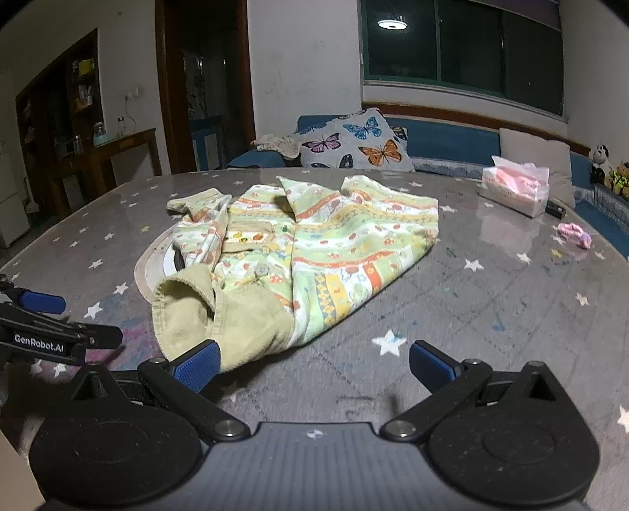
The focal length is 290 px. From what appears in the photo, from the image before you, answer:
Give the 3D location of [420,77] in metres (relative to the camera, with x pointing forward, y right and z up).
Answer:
(2.062, 0.938, 1.736)

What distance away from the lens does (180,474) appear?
0.038m

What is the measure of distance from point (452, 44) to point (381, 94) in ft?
3.076

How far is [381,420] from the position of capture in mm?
156

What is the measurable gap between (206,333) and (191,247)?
0.172m

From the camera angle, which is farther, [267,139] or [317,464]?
[267,139]

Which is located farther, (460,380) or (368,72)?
(368,72)

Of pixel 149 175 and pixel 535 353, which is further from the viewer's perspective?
pixel 149 175

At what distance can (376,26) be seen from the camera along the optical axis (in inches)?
73.13

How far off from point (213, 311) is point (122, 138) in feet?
7.783

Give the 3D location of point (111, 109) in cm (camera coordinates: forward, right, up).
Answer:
(197.7, -196.7, 157.7)

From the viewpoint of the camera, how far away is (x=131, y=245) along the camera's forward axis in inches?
14.39

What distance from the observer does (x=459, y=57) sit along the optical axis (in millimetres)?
1858

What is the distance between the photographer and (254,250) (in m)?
0.322

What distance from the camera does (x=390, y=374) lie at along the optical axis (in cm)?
18.5

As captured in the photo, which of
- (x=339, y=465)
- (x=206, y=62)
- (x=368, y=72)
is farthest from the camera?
(x=206, y=62)

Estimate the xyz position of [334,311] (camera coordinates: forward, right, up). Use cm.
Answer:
(22.2, 1.5, -3.0)

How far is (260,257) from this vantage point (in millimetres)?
291

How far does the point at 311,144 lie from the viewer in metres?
1.551

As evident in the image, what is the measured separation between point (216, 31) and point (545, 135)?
12.828 feet

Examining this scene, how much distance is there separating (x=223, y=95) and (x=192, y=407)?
4300 mm

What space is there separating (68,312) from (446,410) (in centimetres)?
36.0

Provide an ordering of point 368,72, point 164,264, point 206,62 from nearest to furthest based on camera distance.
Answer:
point 164,264 → point 368,72 → point 206,62
